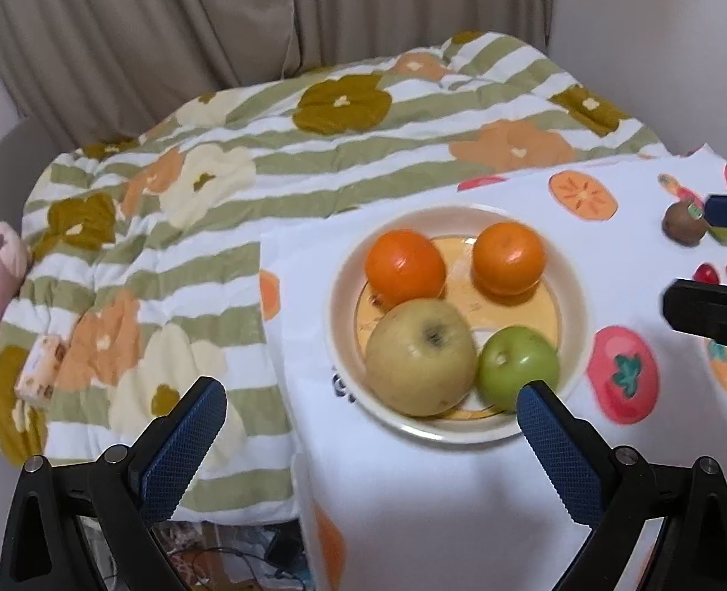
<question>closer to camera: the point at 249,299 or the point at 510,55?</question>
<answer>The point at 249,299.</answer>
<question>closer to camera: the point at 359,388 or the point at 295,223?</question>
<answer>The point at 359,388.</answer>
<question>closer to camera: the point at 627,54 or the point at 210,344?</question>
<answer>The point at 210,344.</answer>
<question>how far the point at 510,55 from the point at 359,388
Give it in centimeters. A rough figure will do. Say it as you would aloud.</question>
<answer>One hundred eleven centimetres.</answer>
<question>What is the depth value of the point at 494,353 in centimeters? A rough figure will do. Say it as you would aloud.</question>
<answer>Nineteen centimetres.</answer>
